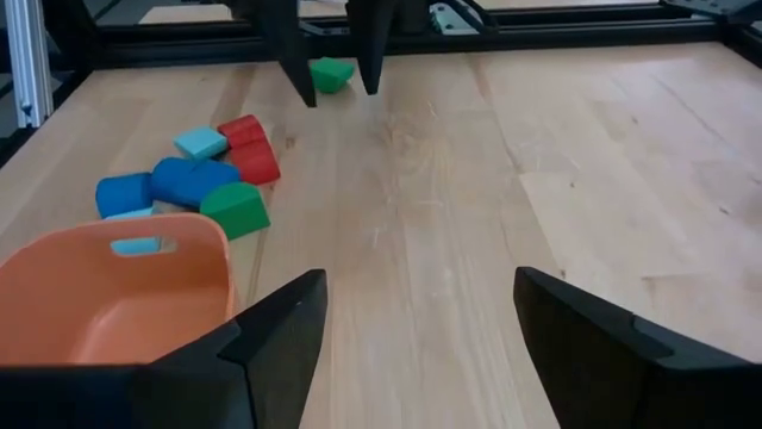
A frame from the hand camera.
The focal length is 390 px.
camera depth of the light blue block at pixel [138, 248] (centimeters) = 20.1
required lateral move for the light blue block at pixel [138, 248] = left
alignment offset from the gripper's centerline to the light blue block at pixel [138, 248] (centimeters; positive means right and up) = (-14.0, -3.1)
